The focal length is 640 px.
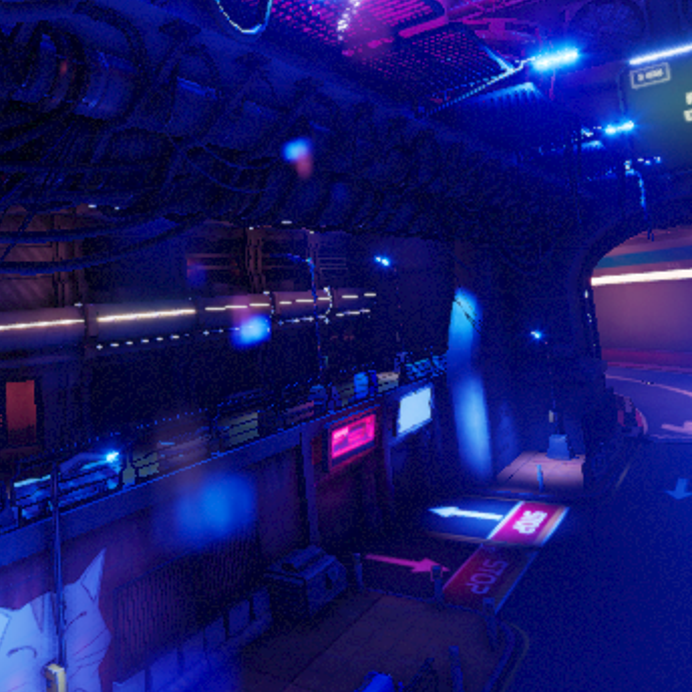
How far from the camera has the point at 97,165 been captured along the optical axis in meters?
8.40

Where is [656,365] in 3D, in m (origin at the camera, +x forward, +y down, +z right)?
(63.16, 0.96, 27.78)

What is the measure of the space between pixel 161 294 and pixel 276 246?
27.5ft

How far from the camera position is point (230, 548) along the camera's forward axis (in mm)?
17620

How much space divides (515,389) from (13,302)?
24.9m

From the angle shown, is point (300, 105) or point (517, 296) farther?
point (517, 296)

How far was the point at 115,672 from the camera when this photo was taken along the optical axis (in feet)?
49.1

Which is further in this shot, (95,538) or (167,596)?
(167,596)

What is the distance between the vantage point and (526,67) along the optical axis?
26.7 meters

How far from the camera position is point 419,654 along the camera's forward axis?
17135 millimetres

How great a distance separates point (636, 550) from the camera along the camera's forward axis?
23005 millimetres

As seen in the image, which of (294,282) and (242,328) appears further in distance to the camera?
(294,282)

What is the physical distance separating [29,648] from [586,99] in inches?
1251

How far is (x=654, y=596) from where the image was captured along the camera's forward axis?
19.9 m

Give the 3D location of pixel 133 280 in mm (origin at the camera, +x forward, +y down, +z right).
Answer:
(23146, -2490, -7925)

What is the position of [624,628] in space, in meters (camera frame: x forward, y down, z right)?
(18.35, 6.68, 6.71)

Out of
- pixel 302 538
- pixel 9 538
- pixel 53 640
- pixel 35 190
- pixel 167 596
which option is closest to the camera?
pixel 35 190

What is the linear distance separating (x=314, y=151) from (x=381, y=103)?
1572 mm

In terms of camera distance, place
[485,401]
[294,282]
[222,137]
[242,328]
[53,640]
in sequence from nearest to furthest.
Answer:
[222,137] → [53,640] → [242,328] → [485,401] → [294,282]

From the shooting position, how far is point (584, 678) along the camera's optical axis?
53.6ft

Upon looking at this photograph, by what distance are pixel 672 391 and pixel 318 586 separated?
39.6 m

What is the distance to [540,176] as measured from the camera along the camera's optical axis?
22.6 metres

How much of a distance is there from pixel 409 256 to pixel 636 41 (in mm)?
16000
